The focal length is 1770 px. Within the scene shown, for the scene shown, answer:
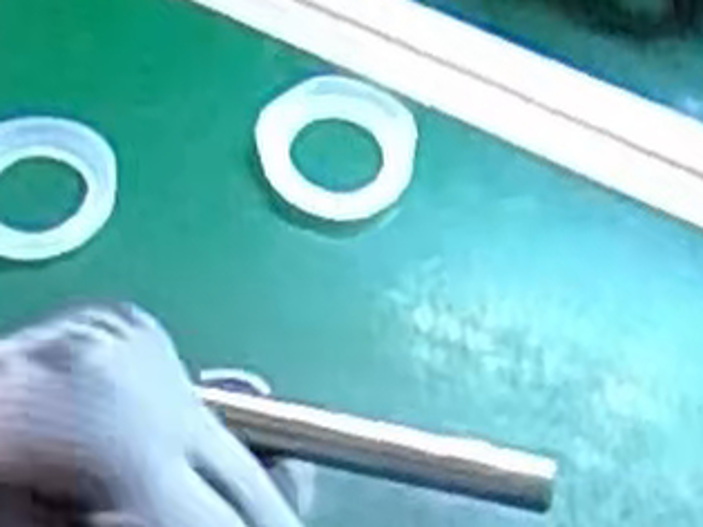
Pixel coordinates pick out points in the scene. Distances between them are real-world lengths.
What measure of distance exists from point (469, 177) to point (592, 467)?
132 millimetres

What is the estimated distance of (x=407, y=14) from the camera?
0.716m

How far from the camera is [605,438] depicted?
0.612 m

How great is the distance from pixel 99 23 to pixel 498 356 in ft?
0.693

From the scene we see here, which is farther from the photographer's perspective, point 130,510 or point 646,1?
point 646,1

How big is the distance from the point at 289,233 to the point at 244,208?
19 millimetres

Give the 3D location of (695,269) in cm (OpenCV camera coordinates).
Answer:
(12.6, 0.2, 65.7)

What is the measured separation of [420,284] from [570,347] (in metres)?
0.058

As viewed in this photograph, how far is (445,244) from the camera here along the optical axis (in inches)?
25.90

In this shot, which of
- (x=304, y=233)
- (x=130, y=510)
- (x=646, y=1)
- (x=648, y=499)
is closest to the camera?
(x=130, y=510)

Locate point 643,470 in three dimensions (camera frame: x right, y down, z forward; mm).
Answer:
(99, 70, 608)

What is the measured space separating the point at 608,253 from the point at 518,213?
38 millimetres

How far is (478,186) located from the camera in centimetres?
67.9

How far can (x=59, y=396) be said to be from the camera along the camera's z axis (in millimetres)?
283

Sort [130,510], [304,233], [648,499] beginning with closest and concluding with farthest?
[130,510] < [648,499] < [304,233]

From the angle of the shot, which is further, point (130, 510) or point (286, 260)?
point (286, 260)

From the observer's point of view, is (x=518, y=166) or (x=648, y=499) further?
(x=518, y=166)

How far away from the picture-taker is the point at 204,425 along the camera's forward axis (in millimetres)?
302

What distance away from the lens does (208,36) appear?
0.702 metres

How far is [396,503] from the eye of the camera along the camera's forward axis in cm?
59.6

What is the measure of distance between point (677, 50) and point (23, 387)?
0.494 m

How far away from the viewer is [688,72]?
0.724 metres

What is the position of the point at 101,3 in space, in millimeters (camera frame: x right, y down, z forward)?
(-101, -105, 712)
